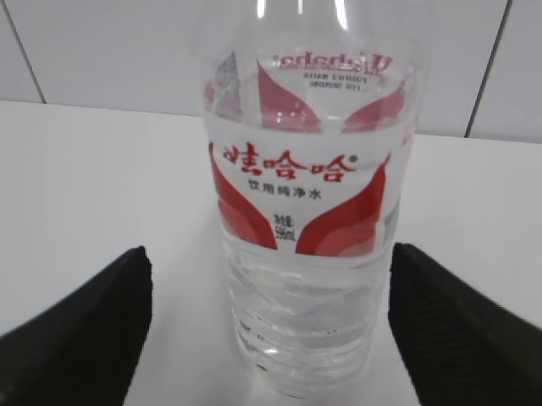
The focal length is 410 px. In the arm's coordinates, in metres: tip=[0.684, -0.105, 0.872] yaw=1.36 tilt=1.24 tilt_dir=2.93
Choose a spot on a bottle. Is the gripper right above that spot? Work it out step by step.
Bottle: at (308, 254)
Going straight down, the gripper lands at: (266, 401)
Gap right in the picture: about 0.012 m
Gap up in the picture: about 0.009 m
Picture right, in the arm's axes = (cos(yaw), sin(yaw)) = (cos(1.36), sin(1.36)) = (0.209, 0.978)
Picture up, in the arm's axes = (-sin(yaw), cos(yaw)) = (-0.978, 0.209)
Move = gap right * picture right + gap up * picture up = 0.012 * (0.209, 0.978) + 0.009 * (-0.978, 0.209) = (-0.006, 0.014) m
New position = tip + move = (0.684, -0.105) + (-0.006, 0.014) = (0.678, -0.091) m
Length of the move = sqrt((-0.006)^2 + 0.014^2) = 0.015 m
Lined up (within 0.02 m)? 0.015 < 0.02, so yes
